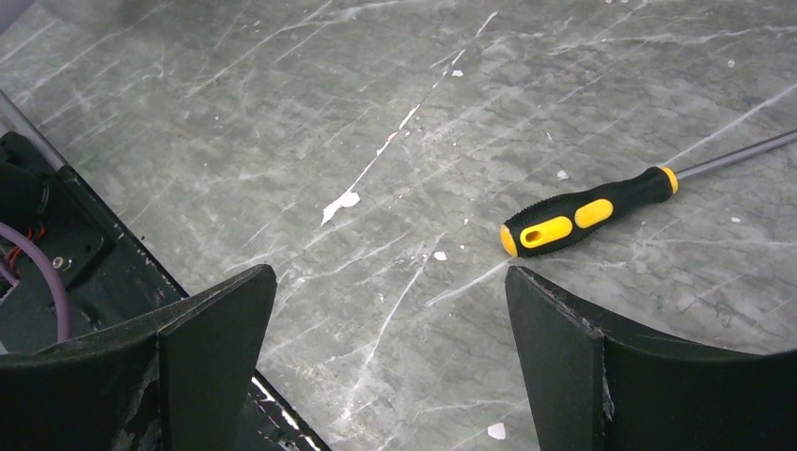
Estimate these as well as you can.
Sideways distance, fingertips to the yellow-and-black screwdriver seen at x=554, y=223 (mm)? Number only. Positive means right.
88
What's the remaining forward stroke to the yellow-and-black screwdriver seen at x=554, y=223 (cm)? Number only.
6.4
